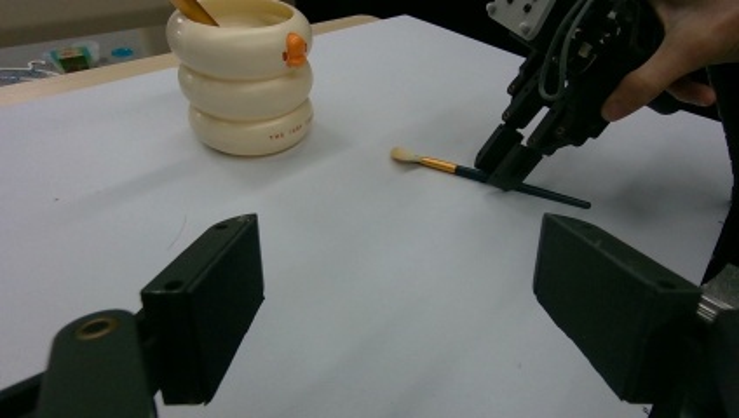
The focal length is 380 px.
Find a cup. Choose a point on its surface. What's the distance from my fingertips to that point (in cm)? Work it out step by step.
Where the fingertips would meet: at (401, 234), depth ~ 11.4 cm
Cup: at (244, 74), depth ~ 25.8 cm
Forward = object depth - fingertip depth = 25.8 - 11.4 = 14.4 cm
Right of the fingertips ~ -9.5 cm
Down from the fingertips ~ -10.0 cm
Total distance = sqrt(forward**2 + right**2 + down**2) = sqrt(14.4**2 + (-9.5)**2 + (-10.0)**2) = 19.9 cm
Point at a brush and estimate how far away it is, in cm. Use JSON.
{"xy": [401, 154], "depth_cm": 32.3}
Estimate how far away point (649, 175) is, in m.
0.346
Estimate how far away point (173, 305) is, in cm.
6.5
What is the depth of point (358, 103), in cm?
39.7
